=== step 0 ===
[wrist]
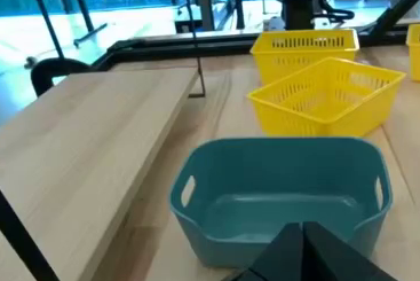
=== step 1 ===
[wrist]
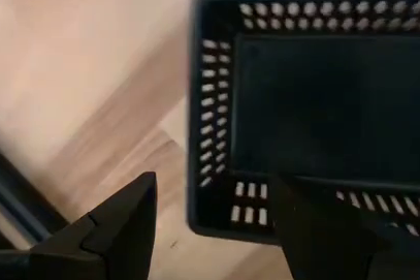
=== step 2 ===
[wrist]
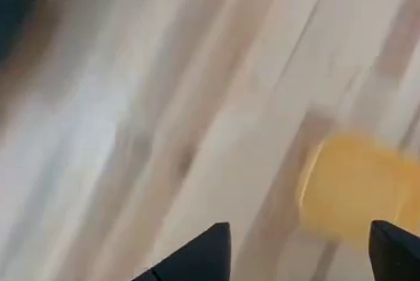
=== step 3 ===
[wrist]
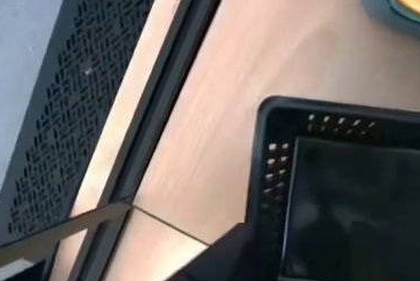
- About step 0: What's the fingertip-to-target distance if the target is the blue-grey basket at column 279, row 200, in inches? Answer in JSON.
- {"answer_in": 9.2}
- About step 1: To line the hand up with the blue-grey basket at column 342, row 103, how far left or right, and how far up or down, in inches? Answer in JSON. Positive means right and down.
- {"right_in": 3.1, "down_in": -0.2}
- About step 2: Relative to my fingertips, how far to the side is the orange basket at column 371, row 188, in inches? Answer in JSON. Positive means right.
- {"right_in": 4.6}
